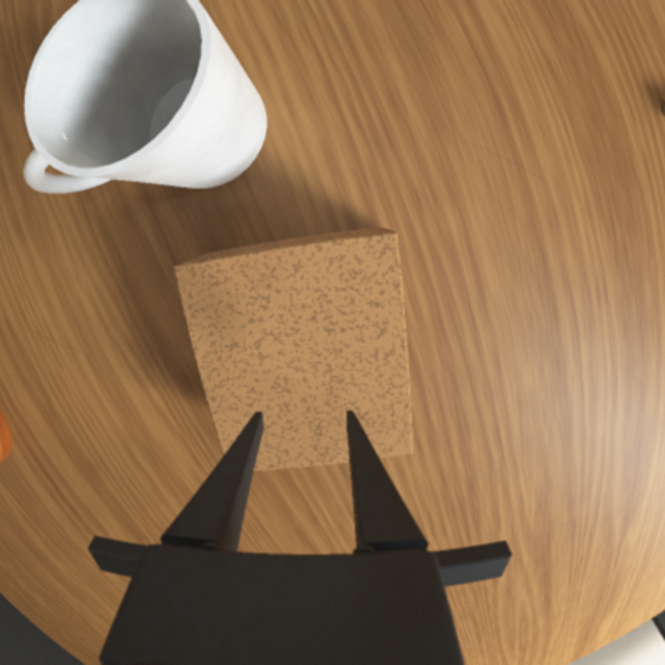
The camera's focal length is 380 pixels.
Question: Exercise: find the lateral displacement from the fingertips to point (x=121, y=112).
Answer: Roughly 9.9 centimetres to the left.

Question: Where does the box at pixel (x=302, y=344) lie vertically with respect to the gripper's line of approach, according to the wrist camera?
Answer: Nudge it 1.8 centimetres up.

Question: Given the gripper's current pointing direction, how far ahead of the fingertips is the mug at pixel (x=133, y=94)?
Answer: 6.4 centimetres ahead.

